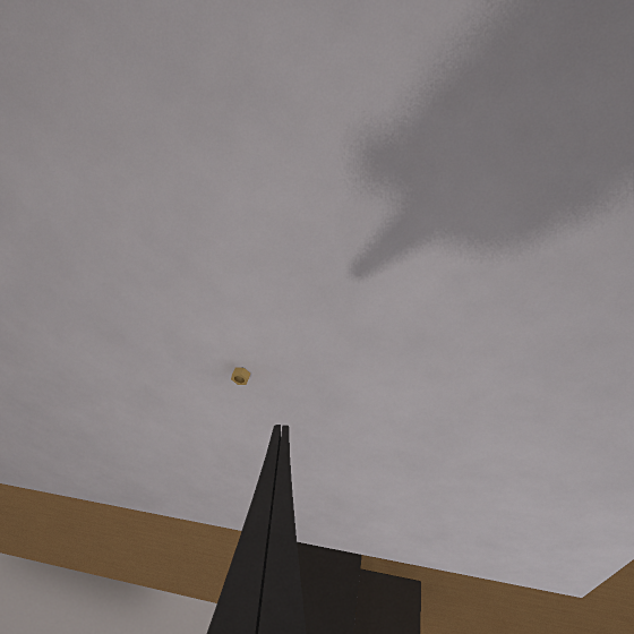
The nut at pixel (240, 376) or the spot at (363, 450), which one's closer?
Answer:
When the spot at (363, 450) and the nut at pixel (240, 376) are compared by distance to the camera, the closer is the nut at pixel (240, 376).
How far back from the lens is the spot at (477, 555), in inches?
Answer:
The estimated depth of the spot at (477, 555) from the camera is 17.9 inches.
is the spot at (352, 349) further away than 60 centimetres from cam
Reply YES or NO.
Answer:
NO
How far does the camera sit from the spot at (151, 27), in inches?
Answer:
The spot at (151, 27) lies at roughly 6.7 inches from the camera.
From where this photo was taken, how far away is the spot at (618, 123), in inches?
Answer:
Measured from the camera, the spot at (618, 123) is 6.3 inches away.
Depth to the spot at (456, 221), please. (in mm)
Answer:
From where the picture was taken, the spot at (456, 221) is about 200 millimetres away.
